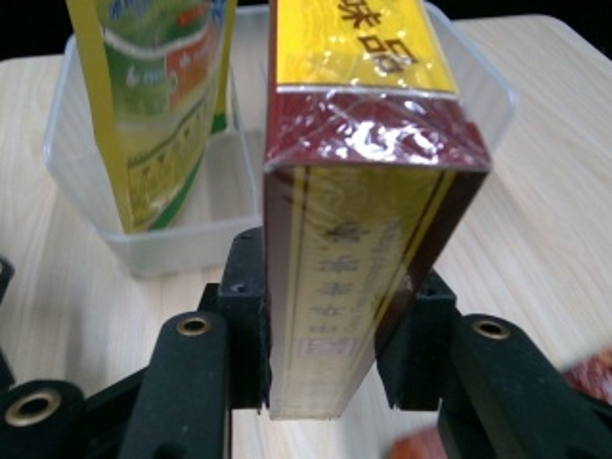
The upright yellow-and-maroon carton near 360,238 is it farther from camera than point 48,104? No.
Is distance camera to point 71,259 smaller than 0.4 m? Yes.
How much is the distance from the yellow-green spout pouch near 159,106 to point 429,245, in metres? Around 0.155 m.
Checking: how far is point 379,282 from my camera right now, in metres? Around 0.063 m.
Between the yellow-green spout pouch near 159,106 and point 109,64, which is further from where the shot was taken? The yellow-green spout pouch near 159,106.
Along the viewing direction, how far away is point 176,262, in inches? Around 9.4 in.
